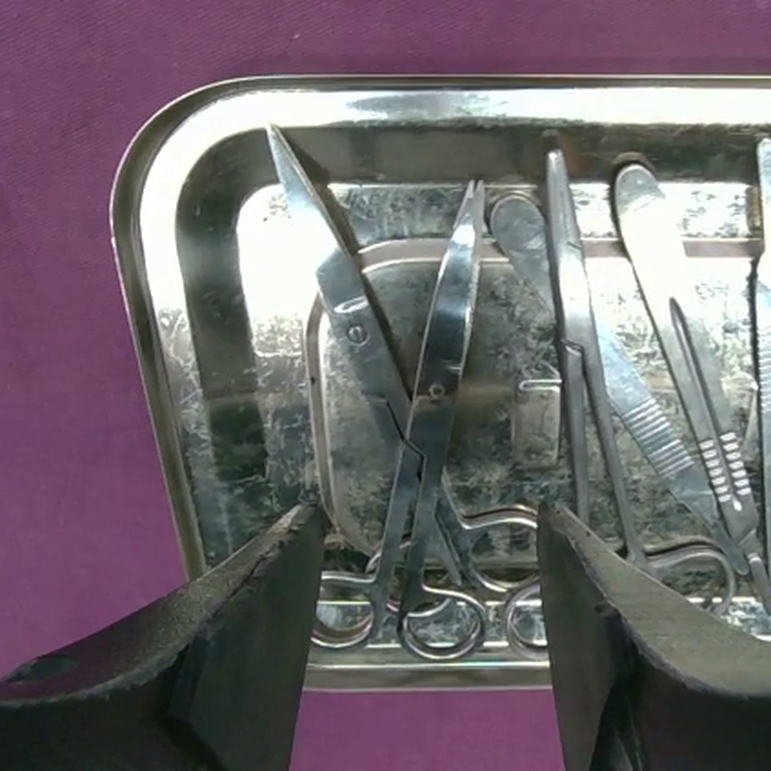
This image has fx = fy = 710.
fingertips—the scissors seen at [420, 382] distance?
~3.9 cm
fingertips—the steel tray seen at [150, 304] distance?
~8.3 cm
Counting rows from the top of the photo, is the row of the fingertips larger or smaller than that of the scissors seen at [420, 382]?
larger
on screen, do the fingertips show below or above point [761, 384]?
below
